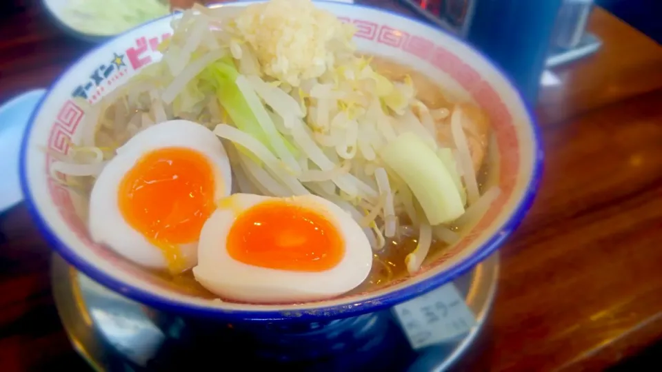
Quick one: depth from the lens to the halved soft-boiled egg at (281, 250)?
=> 24.8 centimeters
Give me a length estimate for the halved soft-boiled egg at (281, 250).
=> 5.4 centimeters
